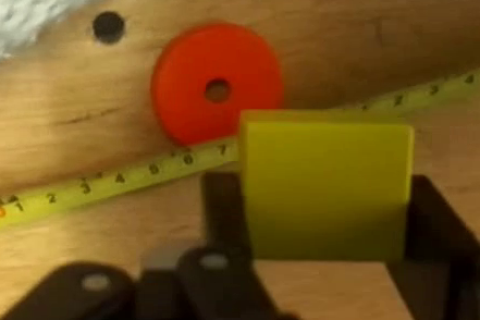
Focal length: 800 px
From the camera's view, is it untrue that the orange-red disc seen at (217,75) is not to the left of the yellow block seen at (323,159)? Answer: Yes.
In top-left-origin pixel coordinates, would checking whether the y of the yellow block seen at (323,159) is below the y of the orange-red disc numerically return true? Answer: No.
